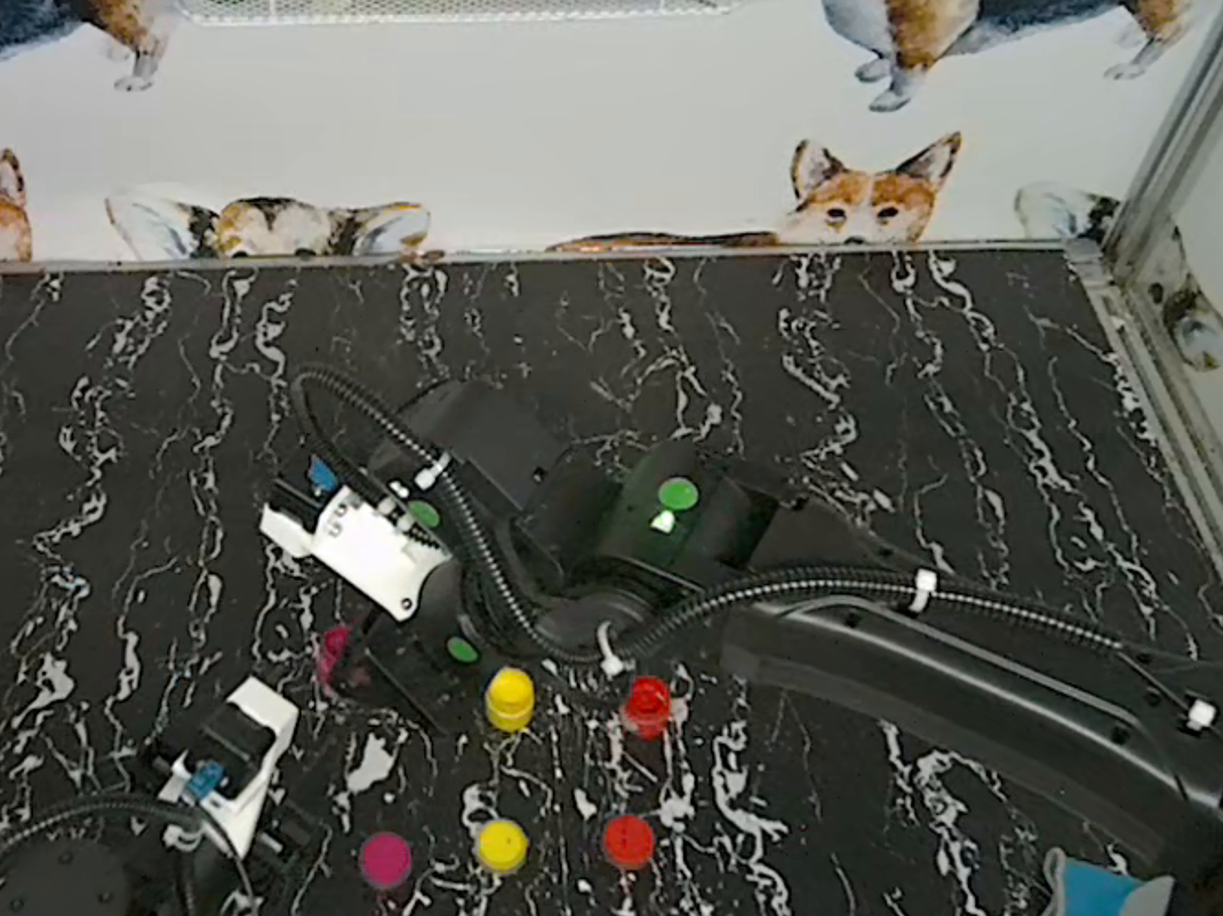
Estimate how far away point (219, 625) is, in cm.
100.9
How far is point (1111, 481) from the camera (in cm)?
108.5
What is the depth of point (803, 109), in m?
1.179
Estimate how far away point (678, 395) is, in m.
1.143
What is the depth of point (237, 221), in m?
1.260
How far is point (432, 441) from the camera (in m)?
0.558
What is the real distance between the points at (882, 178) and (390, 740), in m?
0.676
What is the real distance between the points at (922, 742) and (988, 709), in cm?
3.4
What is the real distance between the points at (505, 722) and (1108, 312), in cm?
69.1
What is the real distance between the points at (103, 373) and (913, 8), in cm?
72.9
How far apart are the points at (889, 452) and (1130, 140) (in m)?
0.372
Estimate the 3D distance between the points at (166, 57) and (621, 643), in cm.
76.4
